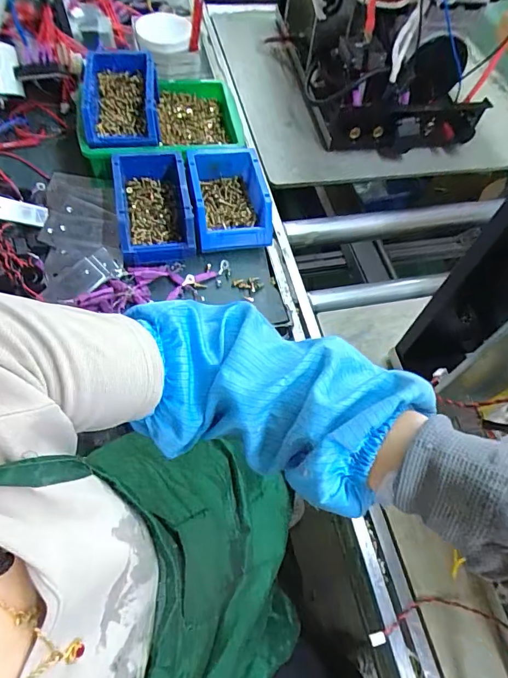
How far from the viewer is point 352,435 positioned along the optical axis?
0.256 m

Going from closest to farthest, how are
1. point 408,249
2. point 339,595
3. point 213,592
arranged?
point 213,592, point 339,595, point 408,249

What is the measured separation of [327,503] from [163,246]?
446 millimetres

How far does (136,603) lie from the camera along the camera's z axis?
270 mm

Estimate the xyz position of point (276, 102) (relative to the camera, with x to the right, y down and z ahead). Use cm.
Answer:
(4.6, -48.9, 89.9)

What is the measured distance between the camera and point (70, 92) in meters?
0.770

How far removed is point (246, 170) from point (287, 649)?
66.7 centimetres

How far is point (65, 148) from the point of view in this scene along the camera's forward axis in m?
0.712

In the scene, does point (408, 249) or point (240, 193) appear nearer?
point (240, 193)

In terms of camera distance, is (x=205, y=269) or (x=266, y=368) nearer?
(x=266, y=368)

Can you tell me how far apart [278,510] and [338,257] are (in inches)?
24.86

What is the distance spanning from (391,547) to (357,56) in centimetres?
82.9

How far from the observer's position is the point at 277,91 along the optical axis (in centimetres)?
90.7

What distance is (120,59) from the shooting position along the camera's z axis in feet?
2.268

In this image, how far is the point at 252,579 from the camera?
0.533 metres

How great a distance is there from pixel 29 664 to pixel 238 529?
0.392 m

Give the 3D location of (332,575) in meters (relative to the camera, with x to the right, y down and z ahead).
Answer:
(0.179, 0.539, 0.994)

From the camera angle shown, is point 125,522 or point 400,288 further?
point 400,288

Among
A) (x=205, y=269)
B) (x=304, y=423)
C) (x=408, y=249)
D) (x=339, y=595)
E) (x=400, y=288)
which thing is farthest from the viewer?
(x=408, y=249)

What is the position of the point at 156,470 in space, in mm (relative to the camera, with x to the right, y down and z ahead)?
(-123, 165, 547)

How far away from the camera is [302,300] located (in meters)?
0.687

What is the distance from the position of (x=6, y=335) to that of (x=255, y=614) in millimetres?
454

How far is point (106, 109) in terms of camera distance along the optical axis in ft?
2.211
